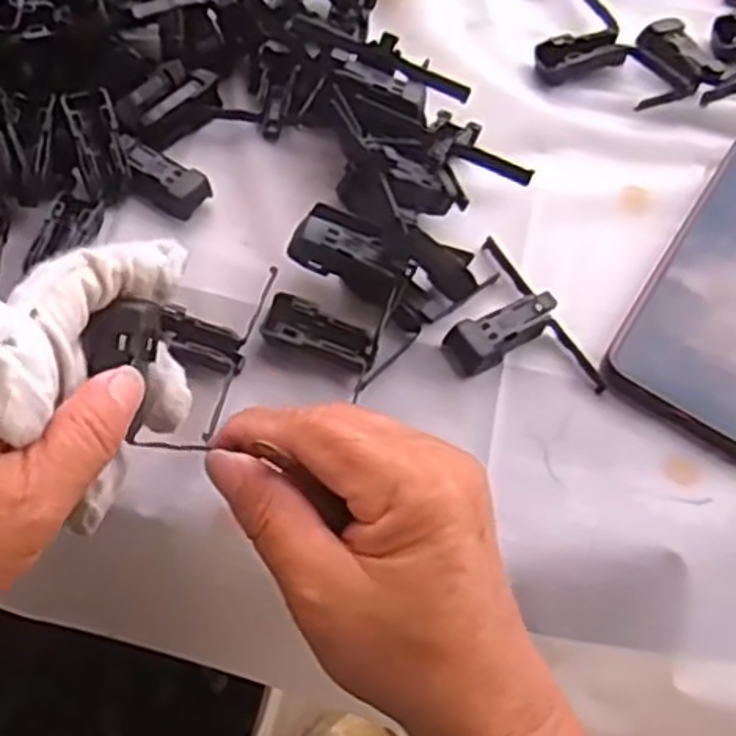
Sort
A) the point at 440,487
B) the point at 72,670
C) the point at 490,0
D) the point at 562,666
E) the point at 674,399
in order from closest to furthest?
the point at 440,487 < the point at 562,666 < the point at 674,399 < the point at 72,670 < the point at 490,0

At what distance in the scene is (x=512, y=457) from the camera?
37.2 cm

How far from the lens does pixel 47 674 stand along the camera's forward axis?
0.436 m

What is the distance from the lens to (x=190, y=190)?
1.286 feet

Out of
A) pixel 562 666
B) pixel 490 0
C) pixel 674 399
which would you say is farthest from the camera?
pixel 490 0

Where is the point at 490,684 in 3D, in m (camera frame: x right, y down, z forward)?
(0.034, 0.089, 0.254)

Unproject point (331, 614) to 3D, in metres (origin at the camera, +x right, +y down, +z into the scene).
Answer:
(-0.011, 0.071, 0.255)

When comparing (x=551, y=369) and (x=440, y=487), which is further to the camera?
(x=551, y=369)

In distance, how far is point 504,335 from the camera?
1.262 feet

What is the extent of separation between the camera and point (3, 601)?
0.351m

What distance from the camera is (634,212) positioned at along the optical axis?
1.424 ft

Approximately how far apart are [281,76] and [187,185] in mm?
81

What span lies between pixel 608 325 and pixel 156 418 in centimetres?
20.8

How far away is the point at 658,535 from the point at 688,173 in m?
0.184

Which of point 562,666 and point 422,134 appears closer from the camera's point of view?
point 562,666

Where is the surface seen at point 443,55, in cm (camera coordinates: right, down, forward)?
(3.6, -15.7, 46.2)

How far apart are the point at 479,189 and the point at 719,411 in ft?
0.469

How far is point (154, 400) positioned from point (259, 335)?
9.3cm

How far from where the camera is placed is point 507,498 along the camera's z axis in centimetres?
36.4

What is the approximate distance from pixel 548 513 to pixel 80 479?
193 millimetres

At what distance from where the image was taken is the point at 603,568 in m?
0.354

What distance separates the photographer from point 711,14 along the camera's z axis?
49.5cm

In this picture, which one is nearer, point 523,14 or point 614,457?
point 614,457
